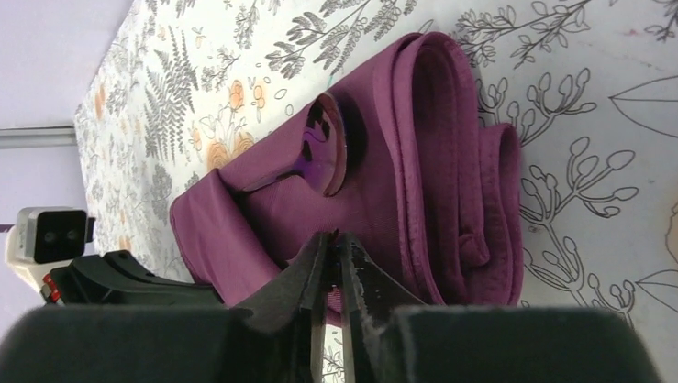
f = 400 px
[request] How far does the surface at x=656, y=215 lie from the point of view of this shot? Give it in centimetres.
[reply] 9.3 cm.
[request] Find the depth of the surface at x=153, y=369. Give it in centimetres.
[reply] 3.1 cm.
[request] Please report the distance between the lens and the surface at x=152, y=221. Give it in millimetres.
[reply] 412 mm.
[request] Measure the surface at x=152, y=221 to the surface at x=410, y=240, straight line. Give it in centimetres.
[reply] 36.7 cm.
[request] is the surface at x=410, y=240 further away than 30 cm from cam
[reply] No.
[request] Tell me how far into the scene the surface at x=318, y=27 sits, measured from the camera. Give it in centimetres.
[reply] 17.6 cm.
